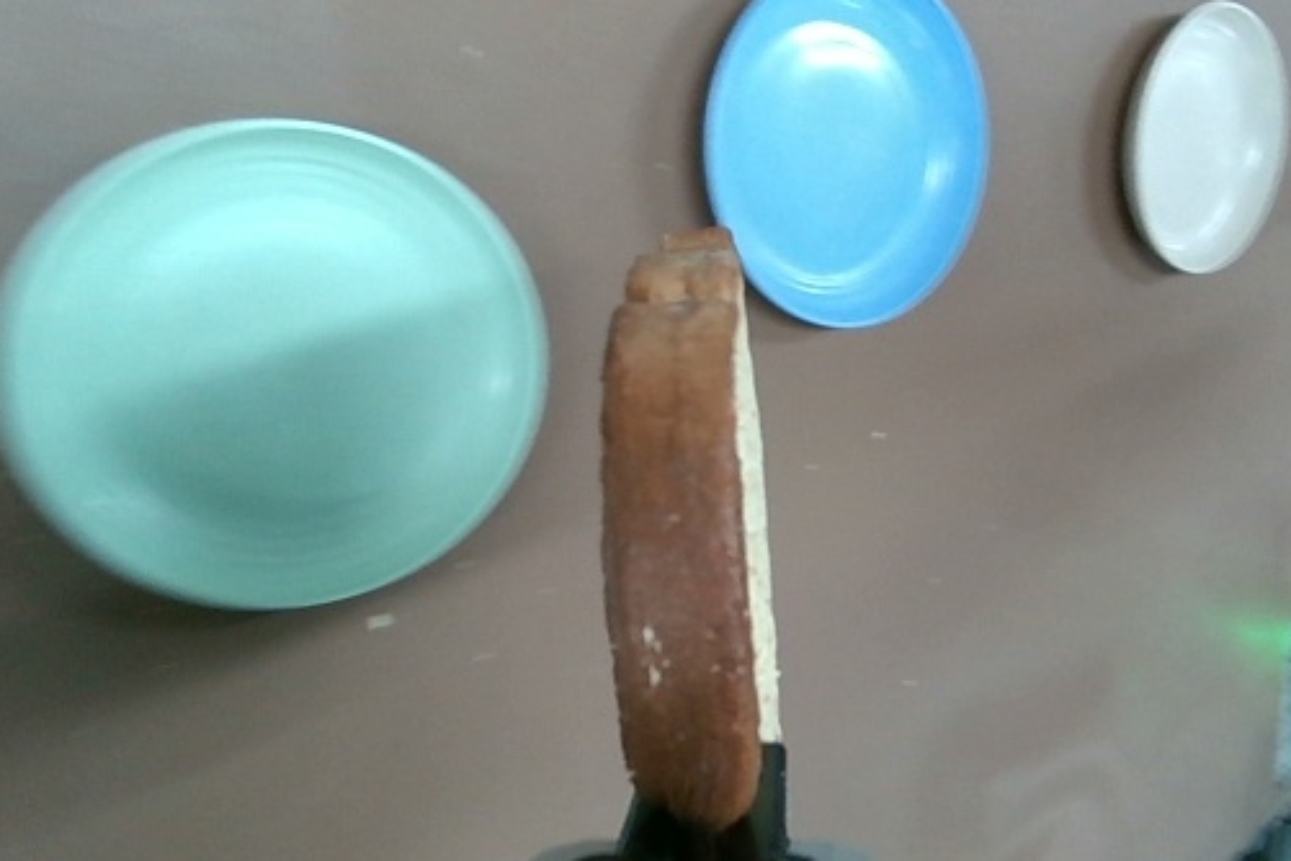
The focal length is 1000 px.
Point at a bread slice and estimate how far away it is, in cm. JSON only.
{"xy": [684, 511], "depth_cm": 11.8}
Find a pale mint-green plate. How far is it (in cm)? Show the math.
Pixel: (266, 357)
Endpoints: (266, 122), (266, 607)
Size in the image = 607 - 122 = 485 px
Physical size ≈ 19.7 cm
Distance = focal length · physical size / size in the image = 1000 · 19.7 / 485 = 40.6 cm
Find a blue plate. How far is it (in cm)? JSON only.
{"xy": [846, 114], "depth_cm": 56.2}
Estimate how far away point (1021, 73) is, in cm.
65.2
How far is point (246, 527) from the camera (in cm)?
41.6
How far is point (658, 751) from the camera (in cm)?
12.6
